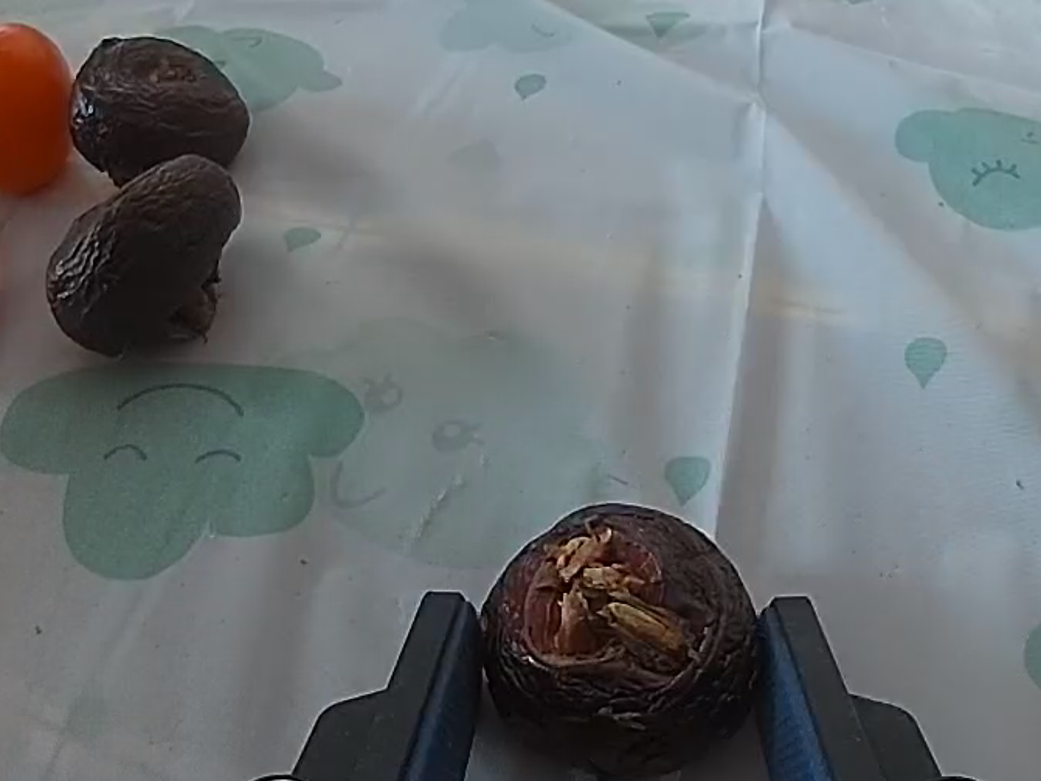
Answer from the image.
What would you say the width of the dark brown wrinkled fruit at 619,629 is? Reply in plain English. The true width of the dark brown wrinkled fruit at 619,629 is 33 mm.
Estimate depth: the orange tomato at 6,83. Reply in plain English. Seen from the camera, the orange tomato at 6,83 lies at a depth of 172 mm.
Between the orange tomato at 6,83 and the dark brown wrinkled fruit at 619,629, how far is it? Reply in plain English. The dark brown wrinkled fruit at 619,629 and the orange tomato at 6,83 sit about 174 mm from each other.
